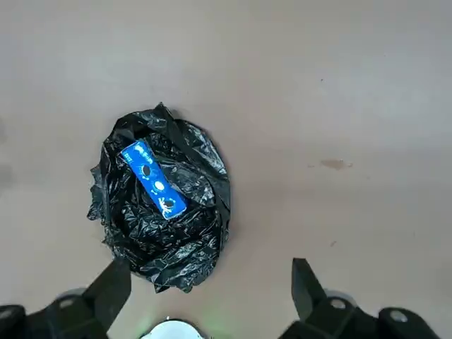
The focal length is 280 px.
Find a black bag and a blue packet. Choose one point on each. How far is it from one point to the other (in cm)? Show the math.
Black bag: pixel (174, 252), depth ≈ 62.9 cm
Blue packet: pixel (170, 203), depth ≈ 58.7 cm
Offset in the image plane ≈ 11.8 cm
Depth offset = 62.9 − 58.7 = 4.2 cm
Distance = √(offset in the image plane² + depth offset²) = √(11.8² + 4.2²) = 12.5 cm
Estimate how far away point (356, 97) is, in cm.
60.7
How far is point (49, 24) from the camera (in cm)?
56.0
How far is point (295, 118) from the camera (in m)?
0.61
